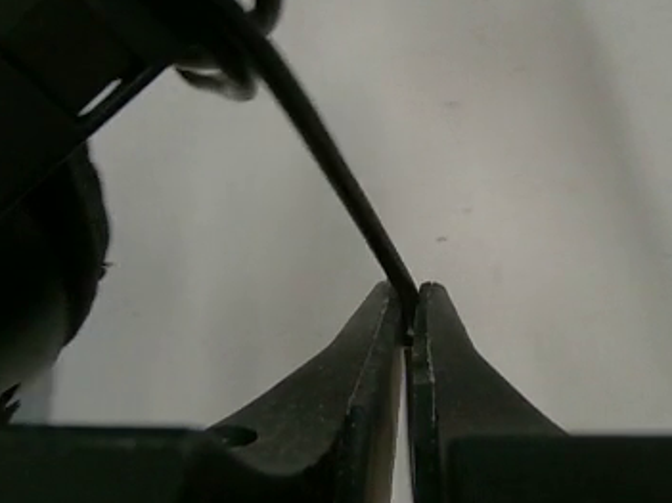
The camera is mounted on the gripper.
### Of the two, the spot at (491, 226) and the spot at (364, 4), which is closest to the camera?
spot at (491, 226)

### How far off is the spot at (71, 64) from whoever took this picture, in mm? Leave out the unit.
101

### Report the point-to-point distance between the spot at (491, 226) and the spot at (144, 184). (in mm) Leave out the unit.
185

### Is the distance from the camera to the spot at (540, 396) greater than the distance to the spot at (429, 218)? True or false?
false

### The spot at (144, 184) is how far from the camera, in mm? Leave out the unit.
412

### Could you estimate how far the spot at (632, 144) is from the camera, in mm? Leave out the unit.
360

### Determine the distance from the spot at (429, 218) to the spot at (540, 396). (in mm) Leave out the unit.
102

